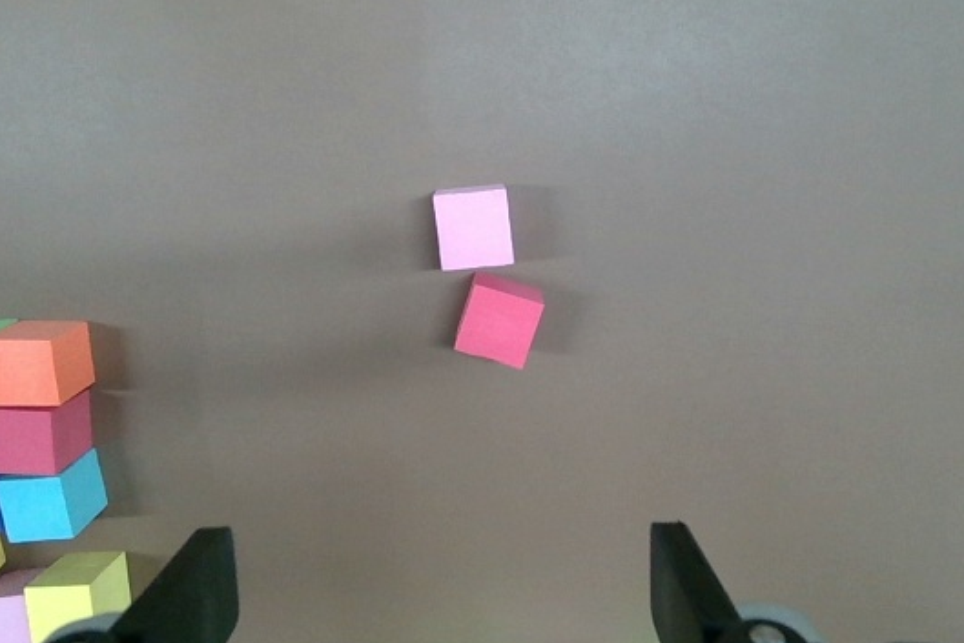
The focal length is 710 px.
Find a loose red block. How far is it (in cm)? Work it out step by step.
Pixel: (498, 319)
Endpoints: (463, 309), (536, 331)
Size in pixels = √((536 - 463)² + (331 - 309)²) = 76 px
Physical size ≈ 6.3 cm
Depth = focal length · physical size / size in pixels = 710 · 6.3 / 76 = 58.9 cm
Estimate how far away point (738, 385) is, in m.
0.654
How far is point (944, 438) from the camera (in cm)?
66.4
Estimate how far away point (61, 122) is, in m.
0.607
